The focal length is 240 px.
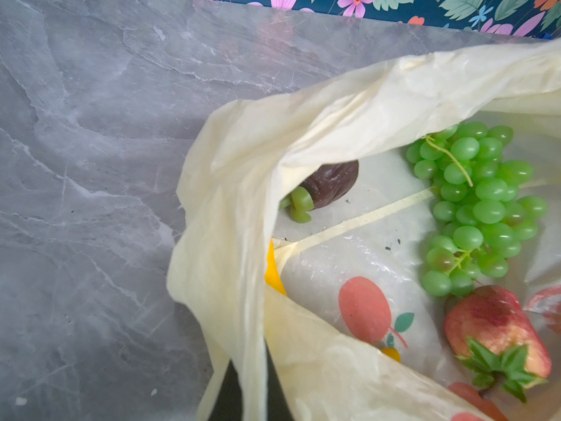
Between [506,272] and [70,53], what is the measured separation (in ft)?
1.410

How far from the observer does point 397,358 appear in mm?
174

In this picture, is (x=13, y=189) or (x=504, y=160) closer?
(x=13, y=189)

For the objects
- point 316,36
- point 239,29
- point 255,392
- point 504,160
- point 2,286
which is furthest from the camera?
point 316,36

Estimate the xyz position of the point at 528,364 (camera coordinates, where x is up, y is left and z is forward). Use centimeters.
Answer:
(-8.6, -14.6, 15.8)

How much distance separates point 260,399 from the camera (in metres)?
0.066

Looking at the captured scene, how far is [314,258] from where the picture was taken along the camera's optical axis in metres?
0.193

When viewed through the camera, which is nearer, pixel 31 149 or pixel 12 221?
pixel 12 221

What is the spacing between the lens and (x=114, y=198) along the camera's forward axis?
169 millimetres

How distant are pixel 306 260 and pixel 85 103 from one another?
235mm

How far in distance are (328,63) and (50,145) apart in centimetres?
31.4

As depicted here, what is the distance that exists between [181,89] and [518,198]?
1.003 ft

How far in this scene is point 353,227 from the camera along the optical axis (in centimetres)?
21.6

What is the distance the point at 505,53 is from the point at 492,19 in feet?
1.693

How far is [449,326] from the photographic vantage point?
189 mm

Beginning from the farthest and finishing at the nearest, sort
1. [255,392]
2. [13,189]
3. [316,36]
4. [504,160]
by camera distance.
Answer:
[316,36] → [504,160] → [13,189] → [255,392]

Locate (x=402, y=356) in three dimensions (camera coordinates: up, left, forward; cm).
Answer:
(-9.9, -8.7, 18.1)

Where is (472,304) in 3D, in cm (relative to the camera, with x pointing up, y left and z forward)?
(-6.3, -13.4, 18.3)

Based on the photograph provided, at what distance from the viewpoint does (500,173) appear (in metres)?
0.209

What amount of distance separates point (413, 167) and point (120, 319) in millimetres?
291

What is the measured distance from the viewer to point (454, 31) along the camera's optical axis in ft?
1.492

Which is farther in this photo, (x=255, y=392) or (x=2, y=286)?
(x=2, y=286)

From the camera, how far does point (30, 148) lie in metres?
0.166
